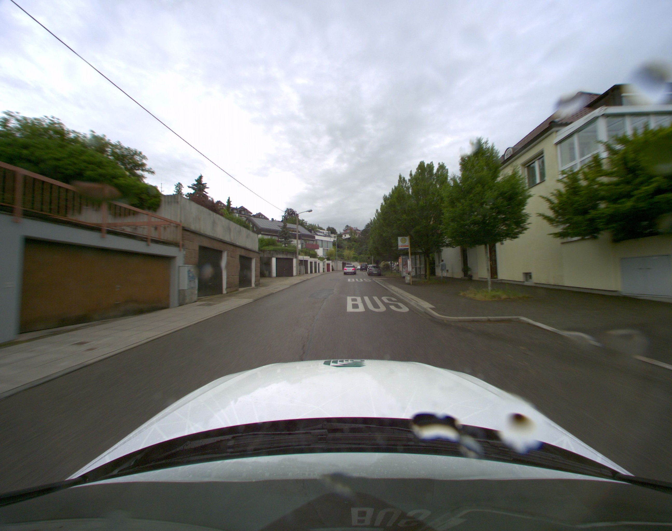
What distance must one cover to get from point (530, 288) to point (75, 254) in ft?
53.5

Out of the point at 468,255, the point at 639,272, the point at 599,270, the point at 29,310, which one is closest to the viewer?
the point at 29,310

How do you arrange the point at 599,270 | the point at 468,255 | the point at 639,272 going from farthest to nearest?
the point at 468,255
the point at 599,270
the point at 639,272

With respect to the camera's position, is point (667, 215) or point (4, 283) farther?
point (667, 215)

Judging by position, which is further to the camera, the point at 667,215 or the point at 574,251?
the point at 574,251

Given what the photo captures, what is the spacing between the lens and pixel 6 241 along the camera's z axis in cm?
495

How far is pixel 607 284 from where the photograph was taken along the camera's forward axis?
351 inches

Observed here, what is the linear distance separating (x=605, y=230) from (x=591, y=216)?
5.10 feet

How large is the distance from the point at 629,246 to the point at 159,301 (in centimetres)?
1629

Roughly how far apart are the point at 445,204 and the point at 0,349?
46.1ft

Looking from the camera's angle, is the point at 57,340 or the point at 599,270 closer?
the point at 57,340

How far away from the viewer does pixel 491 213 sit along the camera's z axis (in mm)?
9797

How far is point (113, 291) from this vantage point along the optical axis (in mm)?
7418

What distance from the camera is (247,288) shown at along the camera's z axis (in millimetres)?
16008

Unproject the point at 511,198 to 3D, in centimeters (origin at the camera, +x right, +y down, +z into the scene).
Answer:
(664, -253, 980)

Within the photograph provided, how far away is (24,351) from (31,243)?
2.61 metres

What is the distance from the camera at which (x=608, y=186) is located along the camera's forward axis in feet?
22.7

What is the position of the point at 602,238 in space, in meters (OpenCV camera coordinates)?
(9.43, -0.90, 9.06)

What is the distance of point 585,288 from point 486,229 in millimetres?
4379

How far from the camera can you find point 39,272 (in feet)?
18.6

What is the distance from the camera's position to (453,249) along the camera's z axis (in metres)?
22.4

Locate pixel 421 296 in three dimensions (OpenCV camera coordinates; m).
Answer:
(3.39, 1.35, 10.53)

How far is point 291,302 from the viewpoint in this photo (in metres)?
10.5
